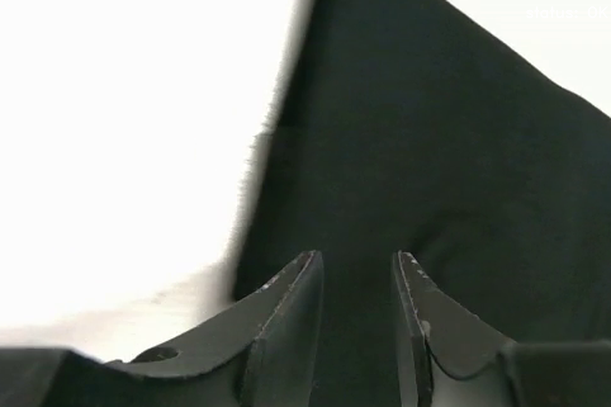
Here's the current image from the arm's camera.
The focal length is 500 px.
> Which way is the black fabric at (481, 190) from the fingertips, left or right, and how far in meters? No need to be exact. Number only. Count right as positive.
0.05
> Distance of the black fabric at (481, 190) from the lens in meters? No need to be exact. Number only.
0.21
